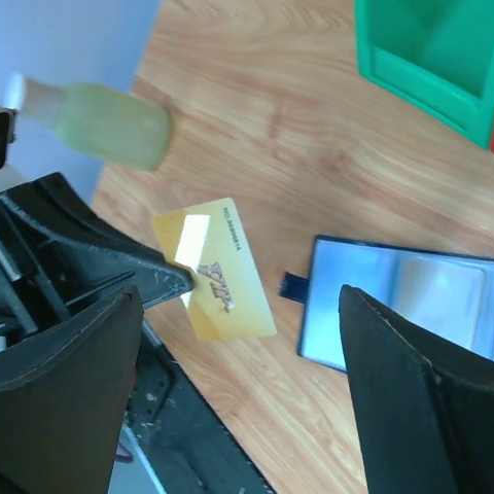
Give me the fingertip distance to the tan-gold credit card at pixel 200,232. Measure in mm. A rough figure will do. 99
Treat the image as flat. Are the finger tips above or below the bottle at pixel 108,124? below
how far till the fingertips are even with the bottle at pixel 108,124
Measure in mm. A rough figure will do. 354
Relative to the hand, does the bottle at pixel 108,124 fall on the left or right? left
